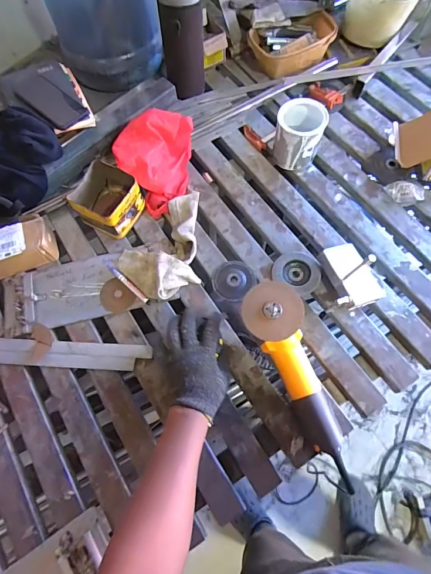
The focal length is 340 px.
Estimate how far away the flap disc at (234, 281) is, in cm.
70.8
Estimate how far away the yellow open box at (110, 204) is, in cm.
74.2
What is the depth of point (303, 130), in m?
0.708
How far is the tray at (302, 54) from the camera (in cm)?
86.3
